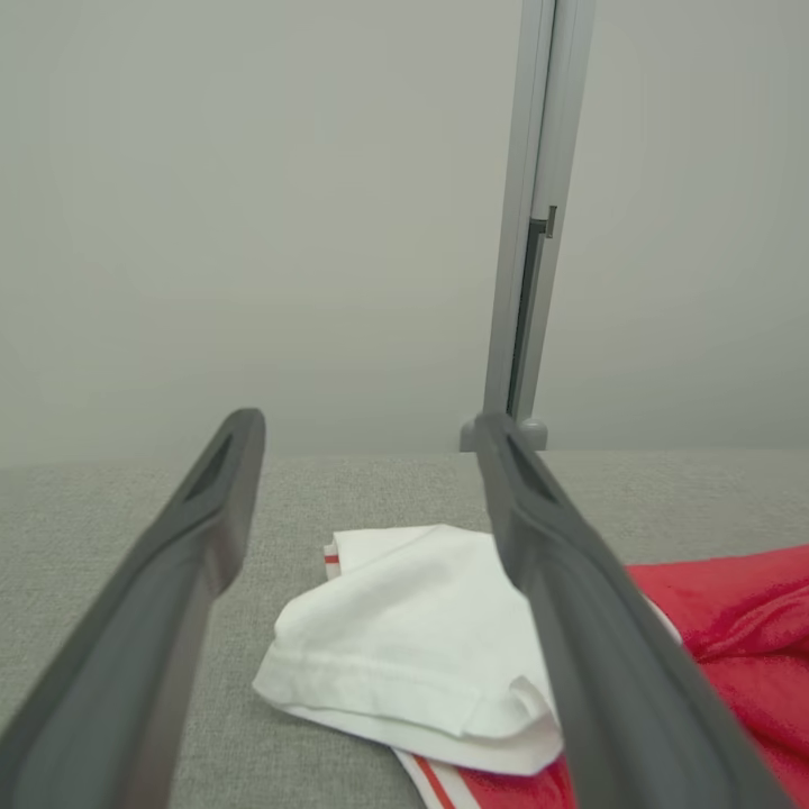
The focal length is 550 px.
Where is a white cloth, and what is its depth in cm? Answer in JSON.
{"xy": [403, 661], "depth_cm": 20.4}
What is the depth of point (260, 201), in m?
0.597
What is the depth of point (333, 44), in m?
0.536
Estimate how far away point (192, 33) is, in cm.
53.0
